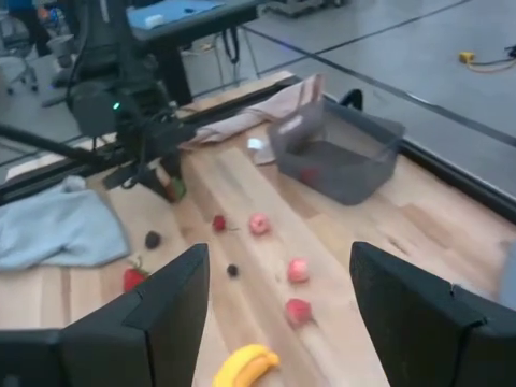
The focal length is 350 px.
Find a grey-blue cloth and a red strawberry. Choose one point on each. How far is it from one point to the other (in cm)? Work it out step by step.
Grey-blue cloth: at (58, 229), depth: about 60.3 cm
Red strawberry: at (300, 315), depth: about 39.7 cm
Gap across the image: about 39.6 cm
Depth gap = 60.3 - 39.7 = 20.6 cm
Straight-line distance = sqrt(gap across the image^2 + depth gap^2) = sqrt(39.6^2 + 20.6^2) = 44.6 cm
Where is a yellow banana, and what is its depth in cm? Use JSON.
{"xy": [252, 360], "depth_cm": 35.7}
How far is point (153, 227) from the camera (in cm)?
58.4
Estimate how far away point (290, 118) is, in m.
0.633
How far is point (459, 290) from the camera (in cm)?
7.1
